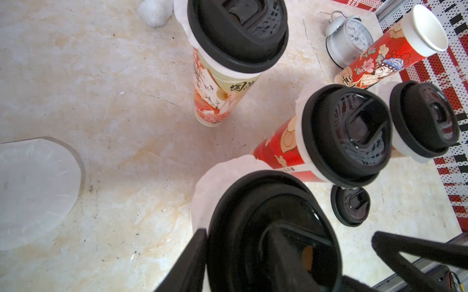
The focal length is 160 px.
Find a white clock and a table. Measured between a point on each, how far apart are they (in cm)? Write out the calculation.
White clock: pixel (349, 42), depth ≈ 41.2 cm
Table: pixel (126, 88), depth ≈ 26.3 cm
Difference across the image ≈ 48.5 cm
Depth difference = 41.2 - 26.3 = 14.9 cm
Straight-line distance = sqrt(difference across the image^2 + depth difference^2) = sqrt(48.5^2 + 14.9^2) = 50.7 cm
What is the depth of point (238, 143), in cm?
30.1
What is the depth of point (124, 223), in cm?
22.1
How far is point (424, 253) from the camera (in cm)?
10.5
